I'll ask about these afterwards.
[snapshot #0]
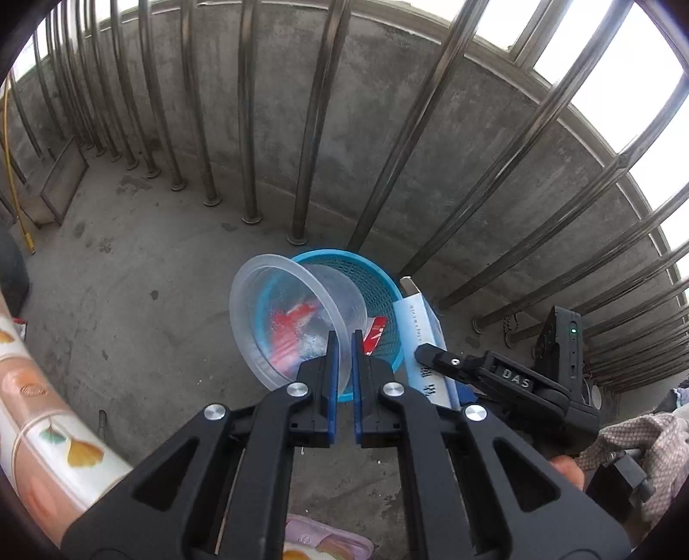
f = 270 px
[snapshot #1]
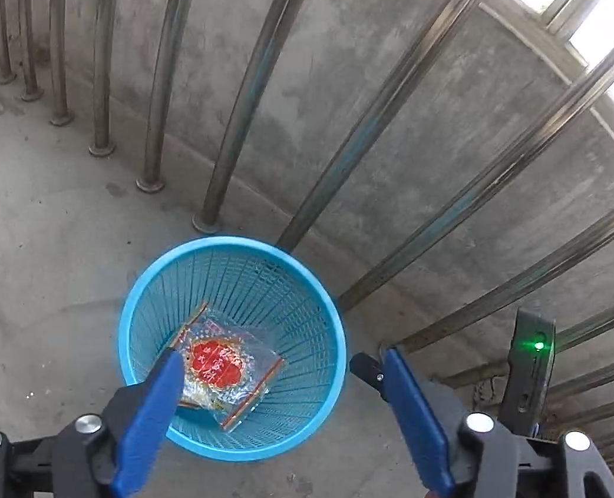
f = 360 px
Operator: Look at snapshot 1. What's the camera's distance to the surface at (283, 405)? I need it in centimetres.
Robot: 42.5
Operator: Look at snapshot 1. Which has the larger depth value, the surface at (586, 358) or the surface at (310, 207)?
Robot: surface at (586, 358)
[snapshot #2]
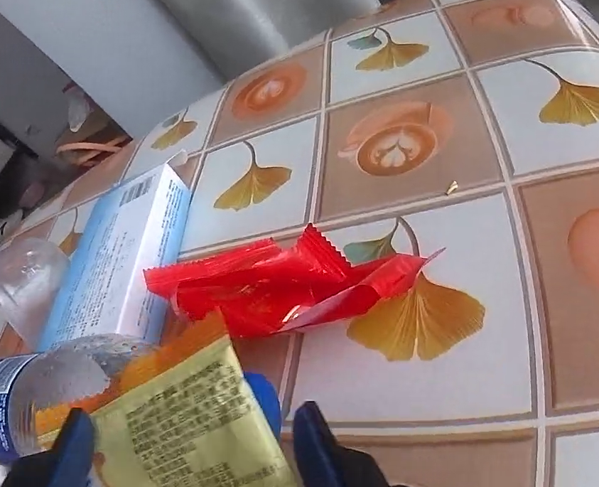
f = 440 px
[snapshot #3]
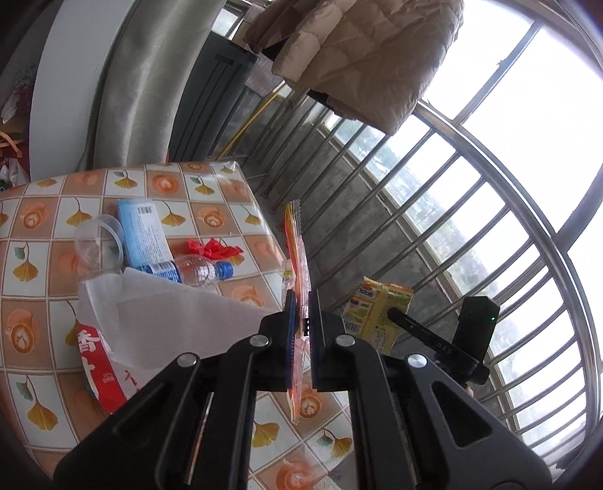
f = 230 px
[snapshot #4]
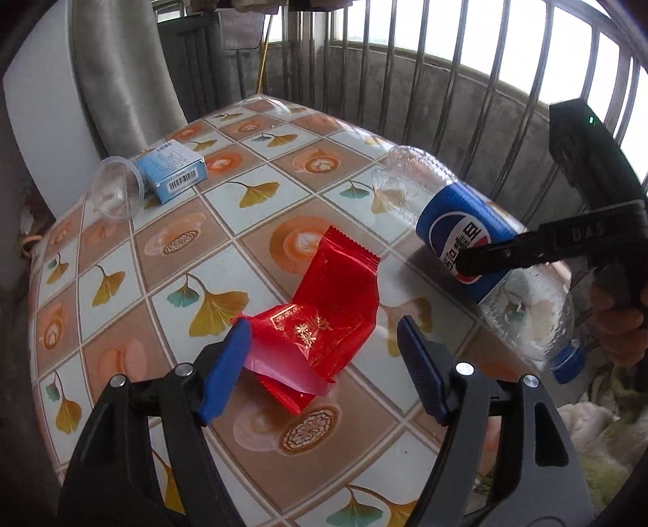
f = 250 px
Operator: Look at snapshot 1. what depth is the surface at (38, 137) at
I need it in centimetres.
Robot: 61.3
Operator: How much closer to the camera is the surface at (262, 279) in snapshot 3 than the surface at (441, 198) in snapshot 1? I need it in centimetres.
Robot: 14.3
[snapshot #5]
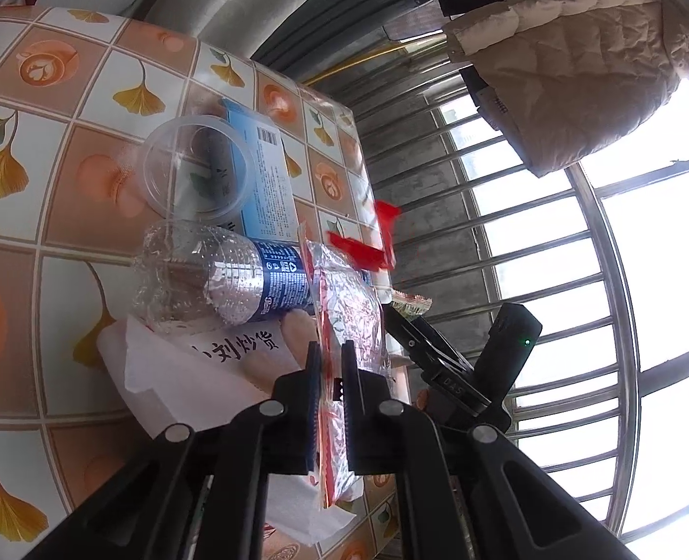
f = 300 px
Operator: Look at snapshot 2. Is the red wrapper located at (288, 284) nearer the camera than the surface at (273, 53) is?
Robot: Yes.
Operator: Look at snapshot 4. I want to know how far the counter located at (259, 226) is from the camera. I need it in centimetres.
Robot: 22.3
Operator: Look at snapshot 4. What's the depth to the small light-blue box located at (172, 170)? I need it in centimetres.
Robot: 24.2
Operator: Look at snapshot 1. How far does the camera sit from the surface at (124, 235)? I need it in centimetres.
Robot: 60.0
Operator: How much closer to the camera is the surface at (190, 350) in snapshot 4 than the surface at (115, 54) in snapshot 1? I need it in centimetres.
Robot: 48.2
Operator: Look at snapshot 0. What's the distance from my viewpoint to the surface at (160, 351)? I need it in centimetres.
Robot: 50.5
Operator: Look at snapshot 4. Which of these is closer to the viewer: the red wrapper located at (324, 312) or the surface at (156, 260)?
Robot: red wrapper located at (324, 312)
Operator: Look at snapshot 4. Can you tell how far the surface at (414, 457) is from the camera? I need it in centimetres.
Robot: 10.4
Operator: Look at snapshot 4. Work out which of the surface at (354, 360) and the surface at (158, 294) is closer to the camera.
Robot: surface at (354, 360)
